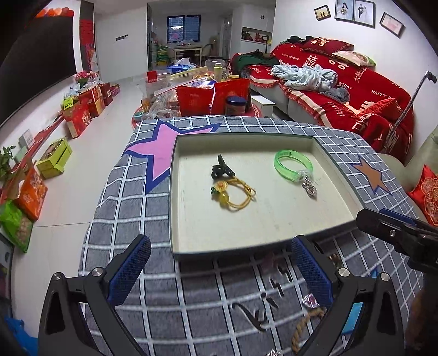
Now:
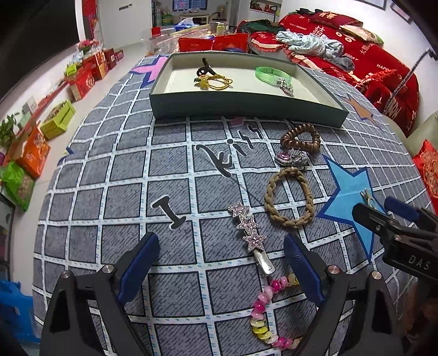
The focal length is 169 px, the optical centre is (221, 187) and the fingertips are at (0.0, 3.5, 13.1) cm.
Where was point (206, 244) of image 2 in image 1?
out of view
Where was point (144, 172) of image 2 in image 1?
[187, 334]
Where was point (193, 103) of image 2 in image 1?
[222, 255]
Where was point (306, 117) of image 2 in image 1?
[330, 234]
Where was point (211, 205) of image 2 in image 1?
out of view
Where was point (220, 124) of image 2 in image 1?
[250, 270]
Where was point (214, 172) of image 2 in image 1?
[252, 330]
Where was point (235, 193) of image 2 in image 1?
[269, 344]
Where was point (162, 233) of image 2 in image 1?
out of view
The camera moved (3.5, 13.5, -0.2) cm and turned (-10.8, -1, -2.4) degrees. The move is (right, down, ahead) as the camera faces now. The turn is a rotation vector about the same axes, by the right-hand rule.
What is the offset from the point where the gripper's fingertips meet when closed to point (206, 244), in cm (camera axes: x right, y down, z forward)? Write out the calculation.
Match in image 1: out of view, so can't triangulate
Estimated depth ~ 11.8 cm
Right of the camera = (x - centre x) * depth / focal length = (206 - 221) * 11.8 / 169 = -1.0 cm
Down from the camera = (y - centre y) * depth / focal length = (244 - 187) * 11.8 / 169 = 4.0 cm
Offset = (right, down, depth) - fingertips = (-1.0, 4.0, 11.8) - (0.0, 3.5, 13.1) = (-1.0, 0.5, -1.3) cm
Between the fingers? yes
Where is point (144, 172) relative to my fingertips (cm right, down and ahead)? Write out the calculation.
Match in image 1: (187, 334)
Lens distortion: too large to triangulate
Estimated depth ~ 14.6 cm
Right of the camera ~ -7.1 cm
Down from the camera ~ -1.4 cm
Offset = (right, down, depth) - fingertips = (-7.1, -1.4, 14.6) - (0.0, 3.5, 13.1) = (-7.1, -4.9, 1.5) cm
Between the fingers? no
